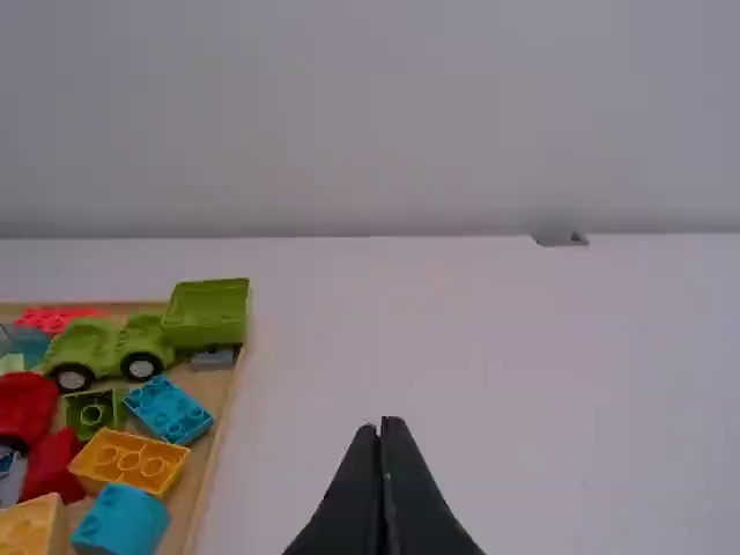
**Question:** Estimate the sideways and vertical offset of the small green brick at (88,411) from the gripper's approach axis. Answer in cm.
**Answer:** Shift 19.8cm to the left and 13.9cm down.

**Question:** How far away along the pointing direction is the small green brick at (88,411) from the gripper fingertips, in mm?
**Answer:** Looks like 163mm.

